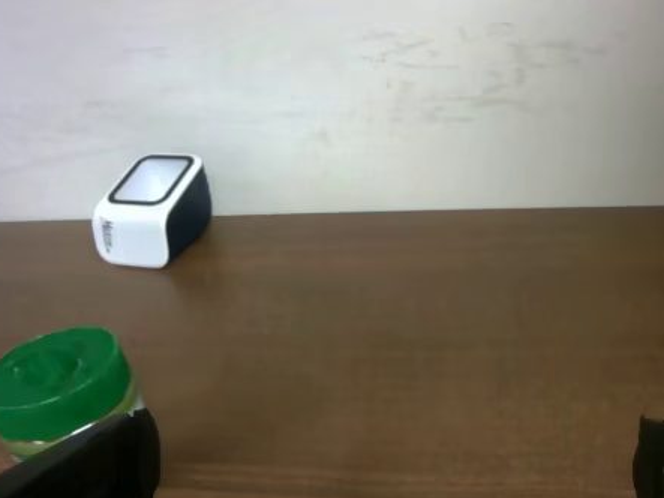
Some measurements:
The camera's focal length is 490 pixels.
Give the distance from the end effector fingertips to the green container located at (x=59, y=383).
A) 0.222 meters
B) 0.449 meters
A)
